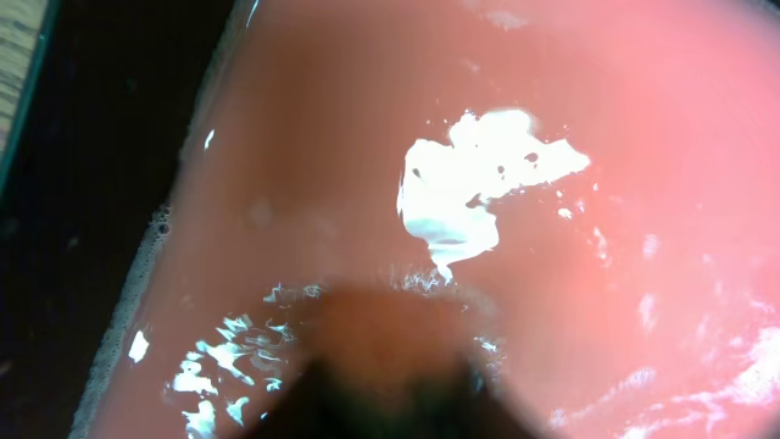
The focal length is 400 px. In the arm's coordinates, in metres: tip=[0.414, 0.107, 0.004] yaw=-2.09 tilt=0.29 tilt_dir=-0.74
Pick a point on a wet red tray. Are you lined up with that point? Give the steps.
Wet red tray: at (659, 159)
Where the gripper would land: (385, 344)
Offset right in the image ≈ 0.069 m
Offset up in the image ≈ 0.049 m
Image right, in the arm's axes = (cos(yaw), sin(yaw)) = (cos(-2.09), sin(-2.09)) = (-0.496, -0.868)
Image up, in the arm's axes = (-sin(yaw), cos(yaw)) = (0.868, -0.496)
Move = offset right * image right + offset up * image up = 0.069 * (-0.496, -0.868) + 0.049 * (0.868, -0.496) = (0.008, -0.084) m
Target = tip + move = (0.414, 0.107) + (0.008, -0.084) = (0.422, 0.023) m
Length of the move = sqrt(0.008^2 + (-0.084)^2) = 0.084 m
Lined up (within 0.02 m)? 0.084 >= 0.02, so no
